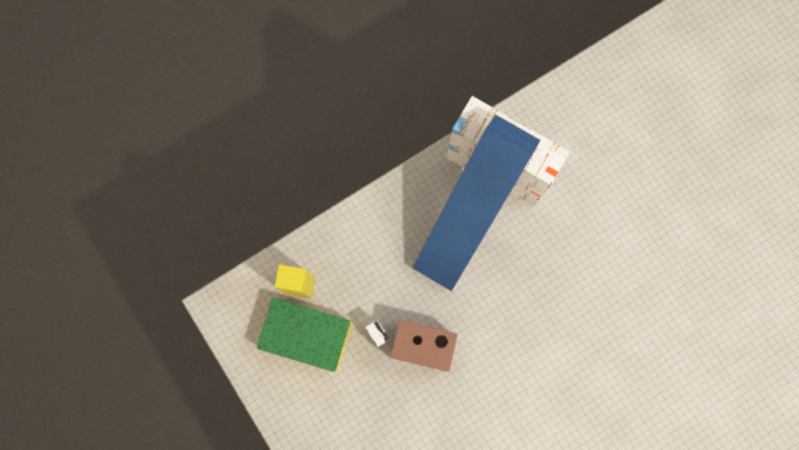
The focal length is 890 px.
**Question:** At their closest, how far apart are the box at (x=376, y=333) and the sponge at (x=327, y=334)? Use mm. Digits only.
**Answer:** 19

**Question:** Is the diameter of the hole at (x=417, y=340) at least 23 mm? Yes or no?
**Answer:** no

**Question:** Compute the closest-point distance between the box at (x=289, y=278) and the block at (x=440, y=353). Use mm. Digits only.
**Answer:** 110

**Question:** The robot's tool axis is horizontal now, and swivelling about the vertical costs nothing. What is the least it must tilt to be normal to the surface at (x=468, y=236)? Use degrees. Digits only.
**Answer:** 40

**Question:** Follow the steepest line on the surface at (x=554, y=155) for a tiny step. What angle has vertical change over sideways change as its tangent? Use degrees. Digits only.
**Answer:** 0

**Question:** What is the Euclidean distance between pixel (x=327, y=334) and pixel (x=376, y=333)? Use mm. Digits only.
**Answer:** 59

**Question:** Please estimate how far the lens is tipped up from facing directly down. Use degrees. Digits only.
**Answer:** 9

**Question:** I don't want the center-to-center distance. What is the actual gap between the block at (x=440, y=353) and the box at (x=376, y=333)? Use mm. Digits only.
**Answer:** 6

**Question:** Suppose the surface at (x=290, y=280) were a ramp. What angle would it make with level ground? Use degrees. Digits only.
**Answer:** 0

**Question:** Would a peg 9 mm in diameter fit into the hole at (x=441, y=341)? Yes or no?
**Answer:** yes

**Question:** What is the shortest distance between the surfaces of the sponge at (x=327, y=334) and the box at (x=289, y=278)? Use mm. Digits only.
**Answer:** 9

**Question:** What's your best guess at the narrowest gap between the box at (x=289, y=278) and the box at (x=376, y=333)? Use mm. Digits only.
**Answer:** 77

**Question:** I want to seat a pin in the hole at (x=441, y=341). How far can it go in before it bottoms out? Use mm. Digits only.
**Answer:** 25

